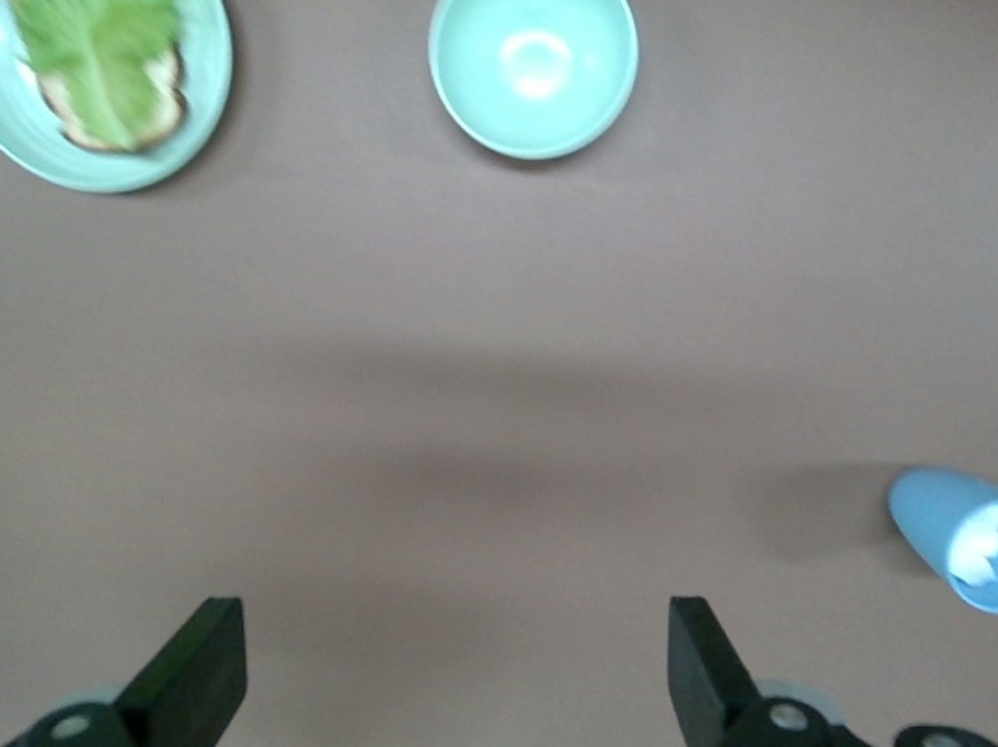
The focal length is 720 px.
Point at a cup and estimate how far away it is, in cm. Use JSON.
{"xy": [991, 541], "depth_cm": 52.5}
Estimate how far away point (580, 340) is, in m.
0.55
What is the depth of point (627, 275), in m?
0.54
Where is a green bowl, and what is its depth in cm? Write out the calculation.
Position in the image: (532, 43)
Opposite edges: (430, 49), (636, 49)
Size in pixels = 636 − 430 = 206 px
Actual size ≈ 13.7 cm
Depth = focal length × actual size ÷ size in pixels = 720 × 13.7 ÷ 206 = 47.9 cm
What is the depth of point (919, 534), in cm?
51.3
